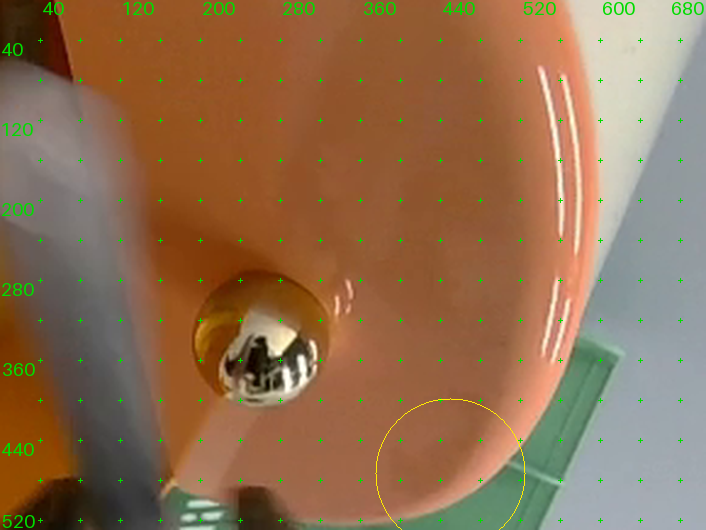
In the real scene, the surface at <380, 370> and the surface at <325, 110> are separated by 53 millimeters, point to point.
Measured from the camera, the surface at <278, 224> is 149 millimeters away.
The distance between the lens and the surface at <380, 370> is 167 millimeters.
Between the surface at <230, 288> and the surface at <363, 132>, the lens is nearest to the surface at <363, 132>.
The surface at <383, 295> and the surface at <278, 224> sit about 20 millimeters from each other.
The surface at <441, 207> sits 138 millimeters from the camera.
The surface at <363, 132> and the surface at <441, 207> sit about 16 millimeters from each other.
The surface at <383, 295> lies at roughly 154 millimeters from the camera.
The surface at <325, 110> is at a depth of 131 millimeters.
